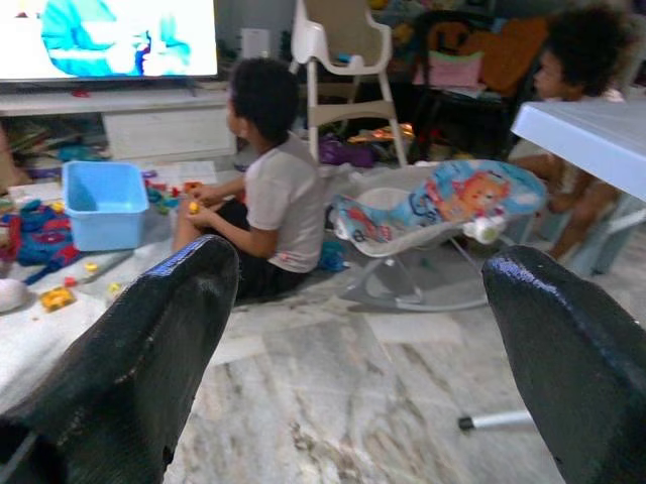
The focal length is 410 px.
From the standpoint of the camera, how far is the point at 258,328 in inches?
44.61

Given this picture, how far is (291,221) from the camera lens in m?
1.100

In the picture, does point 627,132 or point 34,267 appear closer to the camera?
point 627,132

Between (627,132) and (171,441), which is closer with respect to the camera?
(171,441)

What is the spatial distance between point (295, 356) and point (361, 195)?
573 millimetres

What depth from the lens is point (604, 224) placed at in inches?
49.31

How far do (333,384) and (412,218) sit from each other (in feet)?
1.971

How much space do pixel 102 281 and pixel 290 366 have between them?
0.653m

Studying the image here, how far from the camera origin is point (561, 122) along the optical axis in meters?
0.519

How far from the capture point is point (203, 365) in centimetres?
8.8

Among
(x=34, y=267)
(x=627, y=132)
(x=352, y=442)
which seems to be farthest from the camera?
(x=34, y=267)

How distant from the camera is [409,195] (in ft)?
4.513

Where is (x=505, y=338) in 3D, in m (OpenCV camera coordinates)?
(0.043, 0.023, 0.095)

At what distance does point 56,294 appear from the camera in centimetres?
116.4

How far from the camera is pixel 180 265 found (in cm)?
7.9

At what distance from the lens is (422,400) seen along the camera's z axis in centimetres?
99.2

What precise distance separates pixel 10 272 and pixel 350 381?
1.075 metres

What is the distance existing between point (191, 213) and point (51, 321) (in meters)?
0.482

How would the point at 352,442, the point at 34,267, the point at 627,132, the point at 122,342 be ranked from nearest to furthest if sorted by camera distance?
the point at 122,342 → the point at 627,132 → the point at 352,442 → the point at 34,267

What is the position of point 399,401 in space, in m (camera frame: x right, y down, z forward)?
(0.186, 0.396, 0.984)

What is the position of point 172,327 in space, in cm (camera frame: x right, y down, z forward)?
(-2.5, 1.5, 6.9)

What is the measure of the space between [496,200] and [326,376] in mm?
769

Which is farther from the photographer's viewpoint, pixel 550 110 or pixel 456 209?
pixel 456 209
